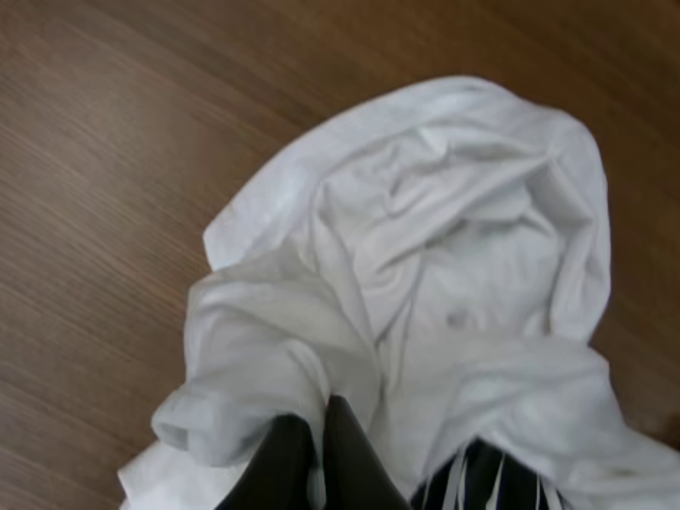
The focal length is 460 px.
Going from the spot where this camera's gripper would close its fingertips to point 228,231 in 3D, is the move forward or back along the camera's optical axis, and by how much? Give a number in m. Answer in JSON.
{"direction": "forward", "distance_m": 0.157}

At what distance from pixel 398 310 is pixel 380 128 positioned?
0.11m

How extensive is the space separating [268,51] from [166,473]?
0.785 ft

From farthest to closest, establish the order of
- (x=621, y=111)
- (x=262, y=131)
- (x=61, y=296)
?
(x=621, y=111)
(x=262, y=131)
(x=61, y=296)

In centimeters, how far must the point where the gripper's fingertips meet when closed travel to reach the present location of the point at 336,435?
2.1

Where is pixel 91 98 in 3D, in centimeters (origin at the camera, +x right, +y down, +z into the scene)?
(-13.7, -8.6, 24.6)

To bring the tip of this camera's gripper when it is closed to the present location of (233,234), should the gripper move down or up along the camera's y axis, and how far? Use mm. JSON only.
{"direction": "up", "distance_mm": 45}

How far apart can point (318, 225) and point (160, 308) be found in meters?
0.10

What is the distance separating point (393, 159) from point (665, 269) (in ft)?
0.69

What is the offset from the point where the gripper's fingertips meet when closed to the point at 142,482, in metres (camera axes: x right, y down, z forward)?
(-0.094, 0.080, 0.130)

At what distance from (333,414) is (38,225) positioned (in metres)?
0.22

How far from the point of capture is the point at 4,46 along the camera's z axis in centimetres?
23.9

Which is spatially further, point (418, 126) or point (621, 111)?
point (621, 111)

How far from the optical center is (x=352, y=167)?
26.6 centimetres

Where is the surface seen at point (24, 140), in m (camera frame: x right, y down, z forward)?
(-0.168, -0.061, 0.236)

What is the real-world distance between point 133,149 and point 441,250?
0.600ft

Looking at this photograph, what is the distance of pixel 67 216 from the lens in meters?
0.24

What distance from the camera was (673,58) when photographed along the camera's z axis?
34.1 centimetres

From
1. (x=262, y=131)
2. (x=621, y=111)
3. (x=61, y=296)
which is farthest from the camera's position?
(x=621, y=111)

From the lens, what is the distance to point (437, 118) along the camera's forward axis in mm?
274

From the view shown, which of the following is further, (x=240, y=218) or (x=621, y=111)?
(x=621, y=111)

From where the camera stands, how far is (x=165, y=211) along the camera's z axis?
0.25 meters

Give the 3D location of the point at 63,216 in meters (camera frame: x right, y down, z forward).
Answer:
(-0.147, -0.021, 0.237)

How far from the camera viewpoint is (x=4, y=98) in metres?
0.24

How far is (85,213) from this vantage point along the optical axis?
9.44 inches

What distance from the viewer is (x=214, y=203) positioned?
0.26m

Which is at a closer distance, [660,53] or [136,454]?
[136,454]
